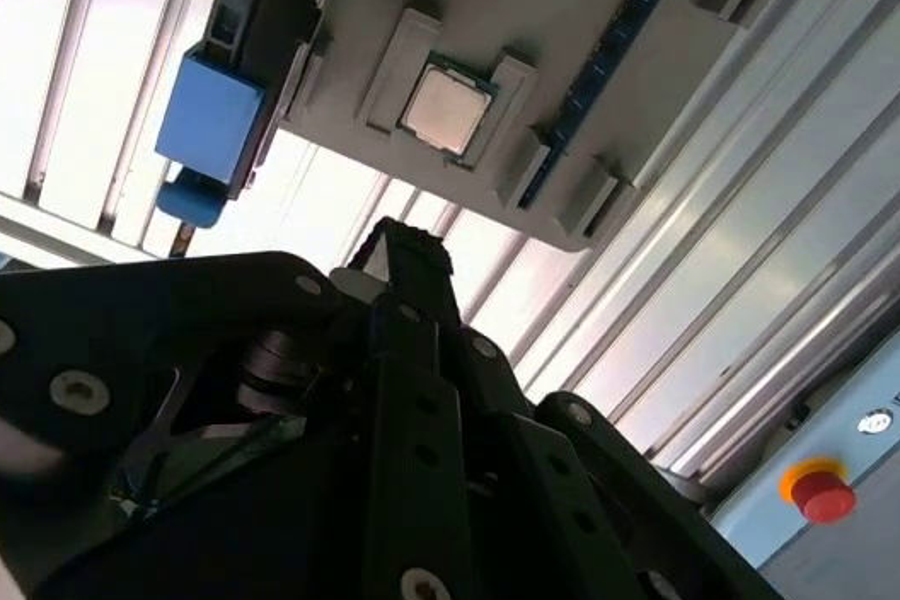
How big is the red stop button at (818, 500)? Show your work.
True size ~ 2.8 cm
Opposite edges: (804, 516), (840, 479)
Size in the image = sqrt((840 - 804)**2 + (516 - 479)**2) = 52 px
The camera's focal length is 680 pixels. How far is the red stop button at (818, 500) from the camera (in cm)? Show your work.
Distance = focal length * true size / size in the image = 680 * 2.8 / 52 = 36.6 cm
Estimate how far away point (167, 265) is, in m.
0.10
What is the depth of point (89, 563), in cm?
6.0
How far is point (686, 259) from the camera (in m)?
0.36
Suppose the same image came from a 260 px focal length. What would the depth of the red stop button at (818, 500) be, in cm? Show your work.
Distance = focal length * true size / size in the image = 260 * 2.8 / 52 = 14.0 cm
